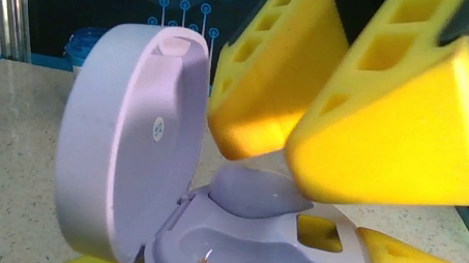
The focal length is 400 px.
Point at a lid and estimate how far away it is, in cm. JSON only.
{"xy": [133, 128], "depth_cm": 7.2}
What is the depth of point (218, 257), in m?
0.07
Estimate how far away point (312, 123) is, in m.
0.08
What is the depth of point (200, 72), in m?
0.10
